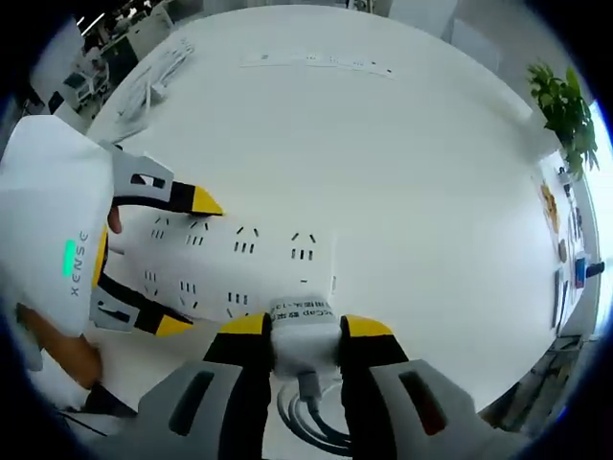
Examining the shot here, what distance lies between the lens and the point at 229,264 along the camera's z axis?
0.149 metres

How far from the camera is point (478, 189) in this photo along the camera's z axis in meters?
0.208

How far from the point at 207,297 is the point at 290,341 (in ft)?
0.313

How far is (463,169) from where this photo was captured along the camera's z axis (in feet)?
0.705

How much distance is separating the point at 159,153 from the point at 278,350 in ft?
0.883

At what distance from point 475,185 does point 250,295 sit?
31.3 cm

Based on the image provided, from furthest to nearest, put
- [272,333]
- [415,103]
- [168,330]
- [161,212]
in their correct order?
[415,103]
[161,212]
[168,330]
[272,333]

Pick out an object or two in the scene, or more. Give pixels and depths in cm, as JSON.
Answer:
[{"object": "strip", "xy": [235, 264], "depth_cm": 14.9}, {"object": "charger", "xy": [304, 336], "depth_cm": 8.2}]

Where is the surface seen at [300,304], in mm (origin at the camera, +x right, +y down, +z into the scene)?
(-3, 42, 107)

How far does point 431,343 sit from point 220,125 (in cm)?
35.2

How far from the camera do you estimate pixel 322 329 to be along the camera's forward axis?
85 millimetres

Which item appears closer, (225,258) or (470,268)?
(225,258)

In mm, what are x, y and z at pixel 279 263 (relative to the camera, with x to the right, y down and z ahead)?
(-21, 26, 151)

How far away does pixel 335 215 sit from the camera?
0.189 m

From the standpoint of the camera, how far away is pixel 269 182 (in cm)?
19.5

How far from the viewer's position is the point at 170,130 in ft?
0.698

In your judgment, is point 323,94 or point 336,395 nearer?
point 336,395

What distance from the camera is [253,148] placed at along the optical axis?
0.205 m
